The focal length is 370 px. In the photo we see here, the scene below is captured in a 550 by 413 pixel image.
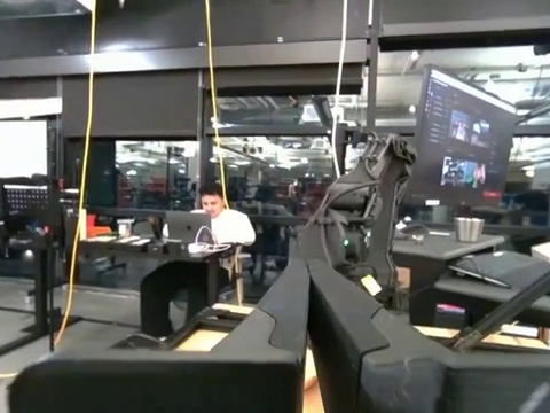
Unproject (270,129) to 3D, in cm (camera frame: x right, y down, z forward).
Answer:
(-3.8, -71.0, 341.6)

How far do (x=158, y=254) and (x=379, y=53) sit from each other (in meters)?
2.481

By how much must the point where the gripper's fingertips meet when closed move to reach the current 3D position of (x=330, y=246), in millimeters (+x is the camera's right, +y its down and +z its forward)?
(63, 31, 370)

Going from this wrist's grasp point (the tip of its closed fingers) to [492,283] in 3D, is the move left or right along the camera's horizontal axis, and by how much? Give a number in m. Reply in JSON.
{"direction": "right", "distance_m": 0.566}

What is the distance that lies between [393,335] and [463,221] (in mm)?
1348

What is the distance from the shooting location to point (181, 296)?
99.57 inches

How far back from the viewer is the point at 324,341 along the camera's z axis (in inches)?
3.19

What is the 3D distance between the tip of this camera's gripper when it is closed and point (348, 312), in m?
0.038

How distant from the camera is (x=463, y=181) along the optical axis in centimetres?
117.1

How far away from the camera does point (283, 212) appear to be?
3554mm

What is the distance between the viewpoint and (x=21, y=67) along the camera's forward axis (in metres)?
3.484

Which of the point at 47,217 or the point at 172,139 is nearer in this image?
the point at 47,217

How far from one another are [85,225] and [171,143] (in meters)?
1.448

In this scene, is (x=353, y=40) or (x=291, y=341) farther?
(x=353, y=40)

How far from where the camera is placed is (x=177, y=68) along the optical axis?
330.8 centimetres

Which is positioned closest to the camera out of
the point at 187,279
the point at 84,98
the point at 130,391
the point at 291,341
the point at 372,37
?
the point at 130,391

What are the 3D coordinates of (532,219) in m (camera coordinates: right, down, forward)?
(2.278, 0.117, 3.288)

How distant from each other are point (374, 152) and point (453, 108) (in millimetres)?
560

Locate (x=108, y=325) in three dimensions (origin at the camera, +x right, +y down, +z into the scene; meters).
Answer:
(-1.325, 0.942, 2.899)

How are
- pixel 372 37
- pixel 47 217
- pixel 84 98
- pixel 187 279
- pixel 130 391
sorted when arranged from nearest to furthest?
pixel 130 391
pixel 47 217
pixel 187 279
pixel 372 37
pixel 84 98

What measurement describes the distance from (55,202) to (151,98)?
159.6 cm

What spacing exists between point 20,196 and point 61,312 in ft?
3.784

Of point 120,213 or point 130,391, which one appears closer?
point 130,391

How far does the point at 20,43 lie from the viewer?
350.7cm

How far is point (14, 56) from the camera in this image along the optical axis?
138.51 inches

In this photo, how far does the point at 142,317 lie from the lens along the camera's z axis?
8.142 ft

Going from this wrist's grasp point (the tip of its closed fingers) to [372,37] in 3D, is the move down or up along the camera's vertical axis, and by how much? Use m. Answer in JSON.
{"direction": "up", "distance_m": 1.403}
